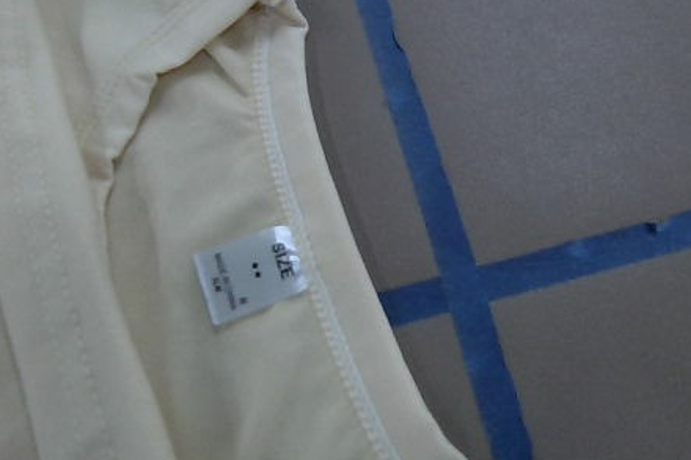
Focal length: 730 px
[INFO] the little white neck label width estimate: 1.0 inches.
